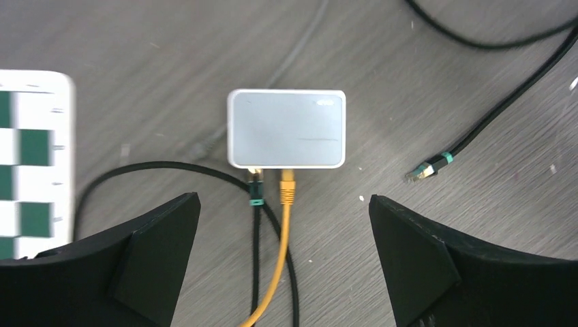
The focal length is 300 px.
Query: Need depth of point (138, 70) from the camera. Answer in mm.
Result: 286
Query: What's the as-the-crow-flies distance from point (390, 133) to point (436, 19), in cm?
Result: 11.6
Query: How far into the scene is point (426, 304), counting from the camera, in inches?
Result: 3.5
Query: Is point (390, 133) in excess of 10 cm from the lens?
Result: yes
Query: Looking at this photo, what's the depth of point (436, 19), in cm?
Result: 27.6
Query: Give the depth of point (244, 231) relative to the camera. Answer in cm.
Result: 29.2
